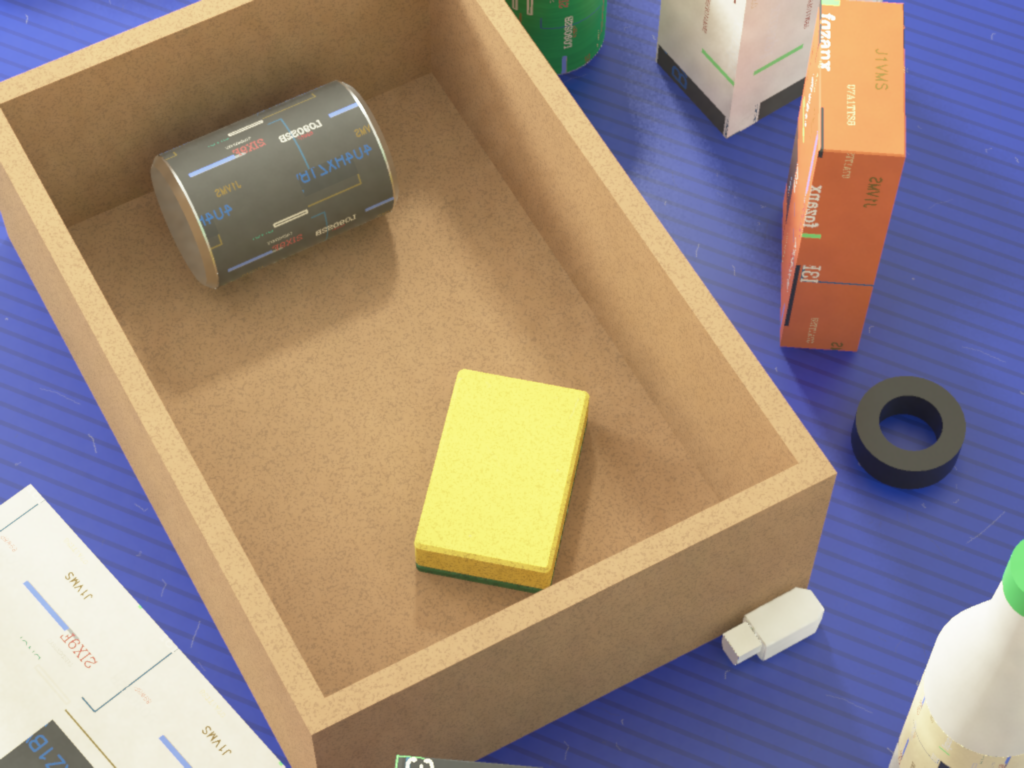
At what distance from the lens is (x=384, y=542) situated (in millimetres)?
1170

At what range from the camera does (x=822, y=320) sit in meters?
1.21

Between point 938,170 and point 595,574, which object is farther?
point 938,170

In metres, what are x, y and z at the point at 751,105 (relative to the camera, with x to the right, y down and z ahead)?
(0.130, -0.151, 1.289)

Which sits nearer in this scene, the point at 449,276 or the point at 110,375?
the point at 110,375

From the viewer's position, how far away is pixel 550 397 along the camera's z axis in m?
1.18

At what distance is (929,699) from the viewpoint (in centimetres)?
100.2

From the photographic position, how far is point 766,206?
4.196ft

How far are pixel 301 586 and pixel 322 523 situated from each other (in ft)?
0.12

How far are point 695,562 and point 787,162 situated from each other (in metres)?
0.32

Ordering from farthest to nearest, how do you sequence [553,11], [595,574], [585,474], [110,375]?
1. [553,11]
2. [585,474]
3. [110,375]
4. [595,574]

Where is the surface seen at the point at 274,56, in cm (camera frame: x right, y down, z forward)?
(-12.3, -17.0, 123.9)

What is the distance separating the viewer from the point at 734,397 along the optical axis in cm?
110.0

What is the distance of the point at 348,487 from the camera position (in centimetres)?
118.6

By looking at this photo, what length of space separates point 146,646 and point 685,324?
0.985ft

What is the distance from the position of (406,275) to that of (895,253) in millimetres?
259

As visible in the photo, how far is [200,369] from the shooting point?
122.0 centimetres

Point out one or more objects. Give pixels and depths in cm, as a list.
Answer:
- box (842, 173): 110.1 cm
- plug (774, 626): 113.2 cm
